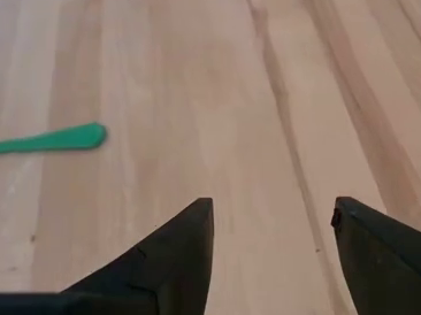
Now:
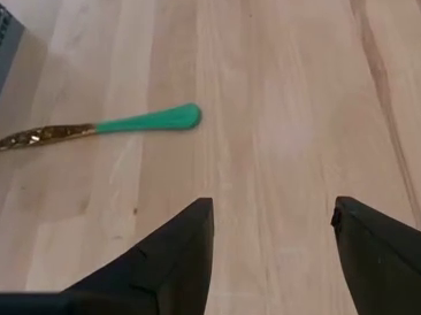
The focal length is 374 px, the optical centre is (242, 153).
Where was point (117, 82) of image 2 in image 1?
[14, 98]
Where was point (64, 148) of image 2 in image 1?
out of view
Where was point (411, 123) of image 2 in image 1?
[308, 139]
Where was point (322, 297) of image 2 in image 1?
[227, 313]
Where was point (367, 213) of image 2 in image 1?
on the gripper
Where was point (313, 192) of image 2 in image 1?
[218, 209]
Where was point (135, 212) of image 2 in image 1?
[32, 239]
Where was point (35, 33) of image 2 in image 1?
out of view
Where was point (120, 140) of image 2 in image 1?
[16, 162]
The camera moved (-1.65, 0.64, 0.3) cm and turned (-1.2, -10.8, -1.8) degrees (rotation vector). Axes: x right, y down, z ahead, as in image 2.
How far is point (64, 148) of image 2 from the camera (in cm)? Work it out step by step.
Same point in image 1: out of view, so can't triangulate
Depth ~ 34.0 cm
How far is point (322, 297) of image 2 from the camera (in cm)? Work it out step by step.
Same point in image 1: (227, 313)
Lens distortion: small
Without the rotation = (227, 313) rotated by (1.2, 10.8, 1.8) degrees = (293, 306)
Parallax in x = 293 - 322 = -29 px
Pixels from centre = 293 - 242 = 51 px
Depth = (focal length * move right - pixels from centre * move ahead) / parallax = (374 * (-1.65) - 51 * 0.3) / (-29) = (-617.1 - 15.3) / (-29) = -632.4 / (-29) = 21.8 cm
